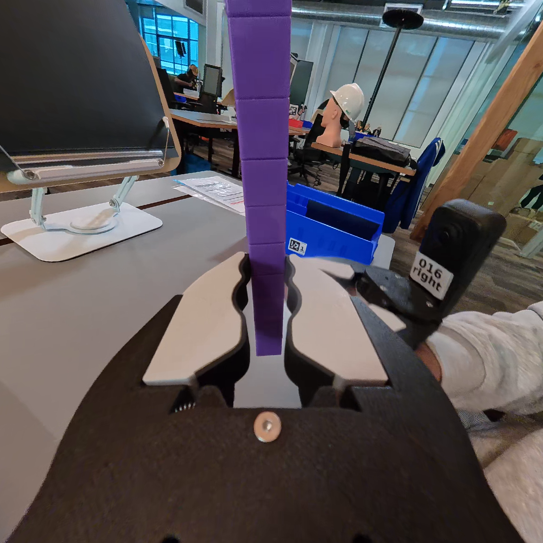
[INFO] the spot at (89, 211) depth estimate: 19.7 inches.
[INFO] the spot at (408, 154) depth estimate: 62.1 inches.
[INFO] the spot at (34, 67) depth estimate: 11.4 inches.
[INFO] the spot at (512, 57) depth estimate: 146.8 inches.
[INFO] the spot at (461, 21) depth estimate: 158.0 inches.
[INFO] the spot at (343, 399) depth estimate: 2.5 inches.
